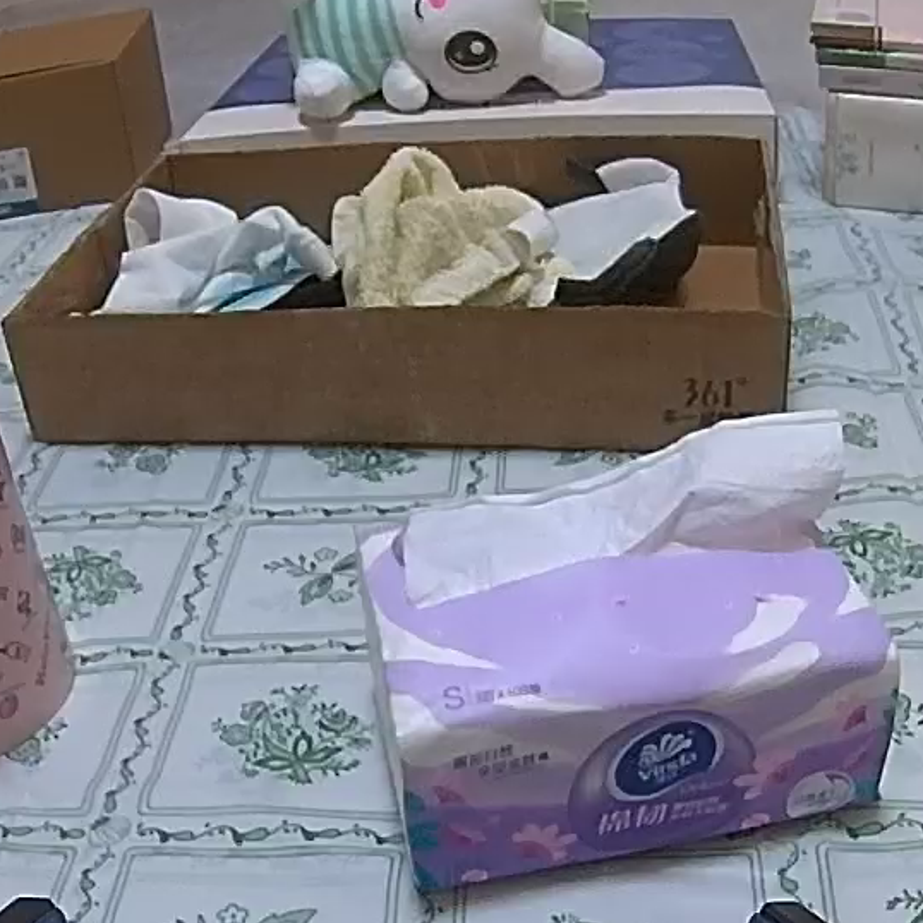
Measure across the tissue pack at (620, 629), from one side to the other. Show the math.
True size ≈ 10.9 cm
Edges: (582, 482), (677, 849)
Size in the image = √((677 - 582)² + (849 - 482)²) = 379 px
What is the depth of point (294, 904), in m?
0.353
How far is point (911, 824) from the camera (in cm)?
34.8
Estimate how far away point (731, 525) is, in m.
0.340
